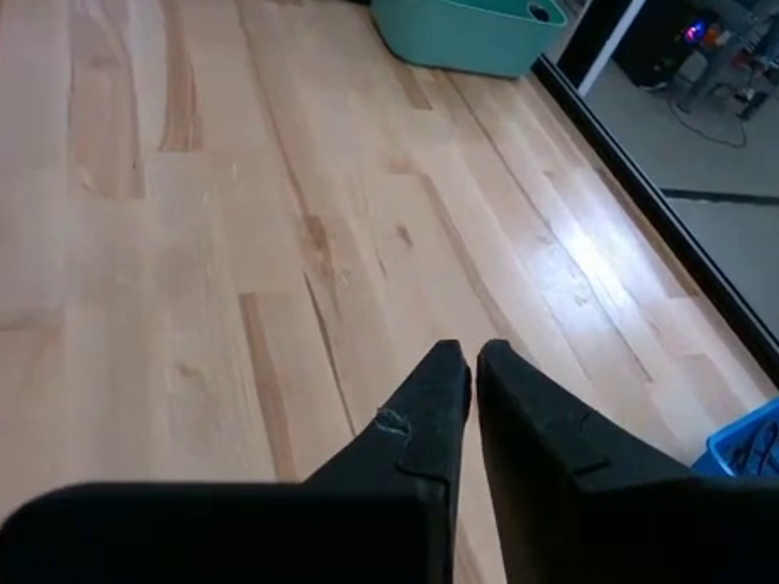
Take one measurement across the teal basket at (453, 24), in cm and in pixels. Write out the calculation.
True size: about 20.0 cm
Edges: (377, 25), (564, 25)
Apparent size = 564 - 377 = 187 px
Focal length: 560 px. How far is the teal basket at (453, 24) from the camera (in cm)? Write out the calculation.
Distance from the camera = focal length * true size / apparent size = 560 * 20.0 / 187 = 59.9 cm
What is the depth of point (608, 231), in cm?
51.2
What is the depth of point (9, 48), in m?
0.395
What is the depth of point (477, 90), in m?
0.603
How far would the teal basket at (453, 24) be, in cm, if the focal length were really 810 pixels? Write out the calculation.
Distance from the camera = focal length * true size / apparent size = 810 * 20.0 / 187 = 86.6 cm
